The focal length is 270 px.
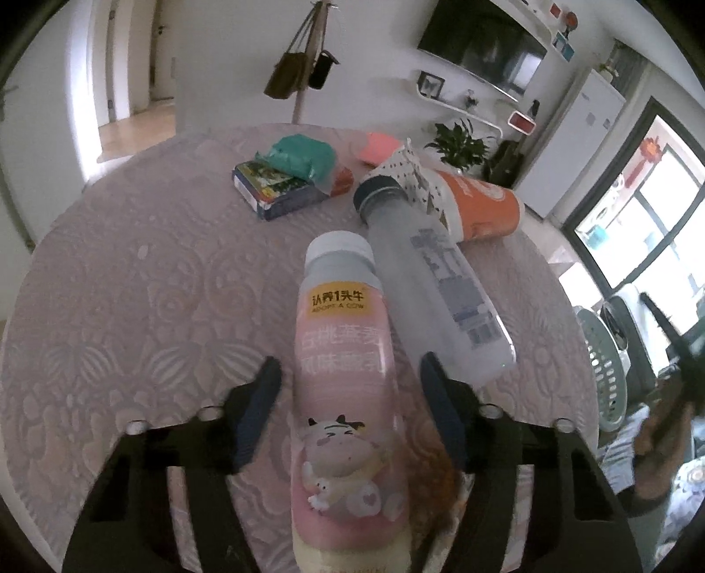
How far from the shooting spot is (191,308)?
140 mm

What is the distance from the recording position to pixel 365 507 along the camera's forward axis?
70 mm

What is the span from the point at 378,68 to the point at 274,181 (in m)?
1.631

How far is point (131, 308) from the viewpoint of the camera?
0.127m

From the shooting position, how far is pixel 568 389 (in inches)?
6.98

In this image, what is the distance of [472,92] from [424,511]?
225.6cm

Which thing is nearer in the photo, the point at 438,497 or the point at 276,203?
the point at 438,497

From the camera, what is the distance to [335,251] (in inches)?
5.18

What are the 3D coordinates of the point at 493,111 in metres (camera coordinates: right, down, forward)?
(1.143, -1.471, 1.627)

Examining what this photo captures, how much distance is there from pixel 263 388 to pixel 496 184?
2780 mm

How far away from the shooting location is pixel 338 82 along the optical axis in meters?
1.242

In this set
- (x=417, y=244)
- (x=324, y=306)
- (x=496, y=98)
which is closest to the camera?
(x=324, y=306)

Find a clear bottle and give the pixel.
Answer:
[436,291]

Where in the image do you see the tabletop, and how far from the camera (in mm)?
[132, 318], 125 mm

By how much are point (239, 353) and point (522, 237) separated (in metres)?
0.320

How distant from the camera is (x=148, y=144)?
4.450 ft

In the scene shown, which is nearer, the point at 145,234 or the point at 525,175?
the point at 145,234

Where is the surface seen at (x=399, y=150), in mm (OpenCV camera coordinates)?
(40, -120, 207)

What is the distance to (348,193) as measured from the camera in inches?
8.99

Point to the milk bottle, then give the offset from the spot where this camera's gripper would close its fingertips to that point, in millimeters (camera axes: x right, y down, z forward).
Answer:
(344, 397), offset (-3, 3, -39)
